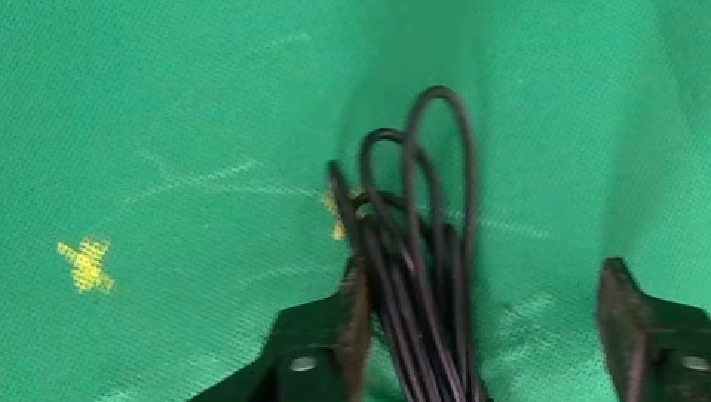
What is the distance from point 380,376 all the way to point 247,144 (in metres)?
0.069

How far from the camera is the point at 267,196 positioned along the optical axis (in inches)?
6.85

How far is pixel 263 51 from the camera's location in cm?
17.8

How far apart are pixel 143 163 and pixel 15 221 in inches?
1.36

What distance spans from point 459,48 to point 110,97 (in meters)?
0.091

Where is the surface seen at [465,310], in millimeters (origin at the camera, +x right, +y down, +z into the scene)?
(28, 28, 160)

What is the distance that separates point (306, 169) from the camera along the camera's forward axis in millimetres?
174

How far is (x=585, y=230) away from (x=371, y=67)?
0.236 ft

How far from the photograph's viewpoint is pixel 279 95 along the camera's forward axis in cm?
17.7

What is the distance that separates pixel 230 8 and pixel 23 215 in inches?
2.94

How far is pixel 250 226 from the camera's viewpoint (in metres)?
0.173

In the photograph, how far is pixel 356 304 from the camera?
13.8 cm

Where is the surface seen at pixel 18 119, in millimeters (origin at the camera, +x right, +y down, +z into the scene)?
(-84, -20, 179)

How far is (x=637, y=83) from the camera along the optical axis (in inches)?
6.80

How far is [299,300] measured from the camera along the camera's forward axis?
0.558 feet

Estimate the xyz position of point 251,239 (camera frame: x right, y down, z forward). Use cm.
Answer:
(-2.6, 1.0, 17.3)

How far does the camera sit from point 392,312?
156 millimetres

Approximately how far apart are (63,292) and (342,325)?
0.083m
